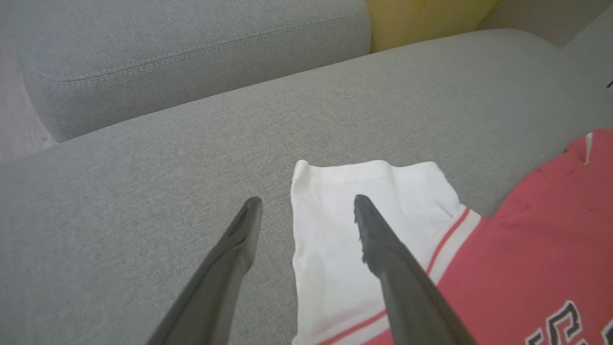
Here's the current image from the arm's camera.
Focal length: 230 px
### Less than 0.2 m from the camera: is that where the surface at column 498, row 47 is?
No.

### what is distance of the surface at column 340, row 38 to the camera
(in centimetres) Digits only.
40.7

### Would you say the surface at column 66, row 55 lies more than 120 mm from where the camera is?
Yes.

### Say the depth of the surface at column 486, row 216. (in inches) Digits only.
7.6

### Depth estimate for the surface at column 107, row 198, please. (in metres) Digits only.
0.164

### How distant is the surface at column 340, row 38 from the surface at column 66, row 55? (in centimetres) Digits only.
38.7

